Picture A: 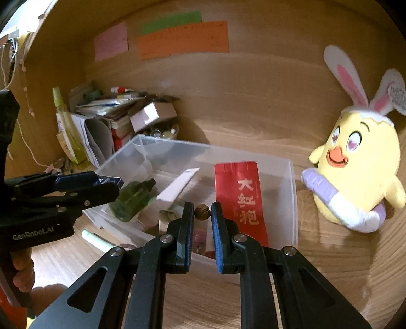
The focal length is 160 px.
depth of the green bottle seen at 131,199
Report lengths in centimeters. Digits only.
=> 20.7
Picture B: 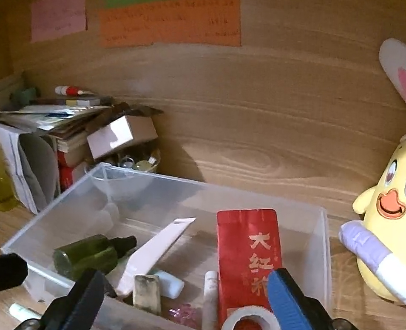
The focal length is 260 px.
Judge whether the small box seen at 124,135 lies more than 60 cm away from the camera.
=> no
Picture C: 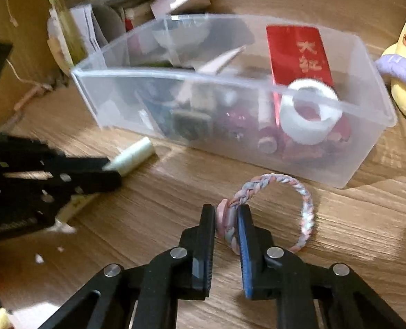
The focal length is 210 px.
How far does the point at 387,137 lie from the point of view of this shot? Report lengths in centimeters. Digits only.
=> 15.7
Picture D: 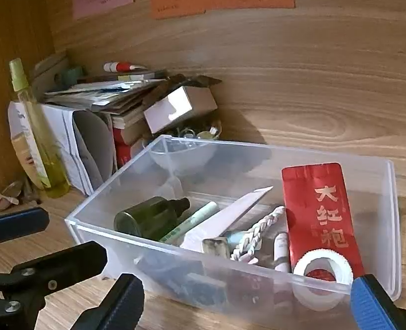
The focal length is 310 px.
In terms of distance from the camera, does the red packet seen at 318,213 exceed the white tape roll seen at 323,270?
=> yes
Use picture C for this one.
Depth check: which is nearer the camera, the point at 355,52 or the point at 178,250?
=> point at 178,250
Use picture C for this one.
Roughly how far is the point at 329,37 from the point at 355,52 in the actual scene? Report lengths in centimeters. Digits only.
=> 3.4
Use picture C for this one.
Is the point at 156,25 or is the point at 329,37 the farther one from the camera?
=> point at 156,25
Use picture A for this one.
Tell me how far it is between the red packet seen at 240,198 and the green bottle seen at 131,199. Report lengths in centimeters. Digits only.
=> 14.6
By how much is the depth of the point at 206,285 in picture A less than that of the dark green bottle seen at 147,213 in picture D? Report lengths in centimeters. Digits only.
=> 14.0
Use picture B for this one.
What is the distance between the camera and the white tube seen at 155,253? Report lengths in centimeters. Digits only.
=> 24.1
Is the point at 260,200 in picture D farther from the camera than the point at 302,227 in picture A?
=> yes
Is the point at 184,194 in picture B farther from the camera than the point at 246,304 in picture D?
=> yes
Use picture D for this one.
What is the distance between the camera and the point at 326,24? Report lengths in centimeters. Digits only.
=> 31.1
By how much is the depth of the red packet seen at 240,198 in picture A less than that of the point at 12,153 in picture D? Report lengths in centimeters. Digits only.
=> 31.6
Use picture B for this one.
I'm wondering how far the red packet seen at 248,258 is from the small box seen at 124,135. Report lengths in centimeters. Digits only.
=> 21.6
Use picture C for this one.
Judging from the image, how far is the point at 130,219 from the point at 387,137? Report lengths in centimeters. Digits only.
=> 25.2
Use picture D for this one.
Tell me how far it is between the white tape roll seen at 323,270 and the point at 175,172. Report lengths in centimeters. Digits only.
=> 23.3
